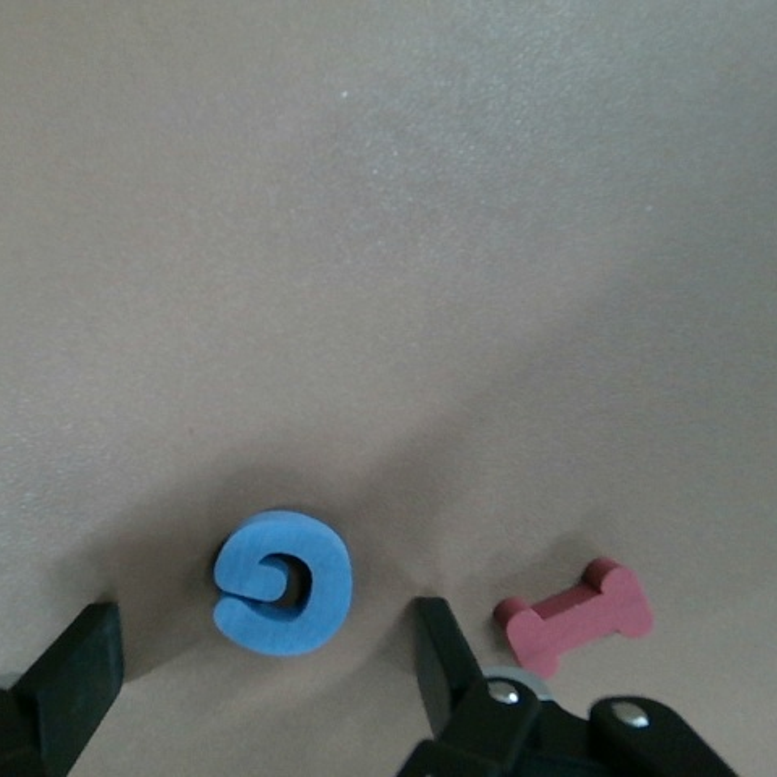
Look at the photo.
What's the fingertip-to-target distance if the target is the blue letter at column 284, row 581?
2.9 centimetres
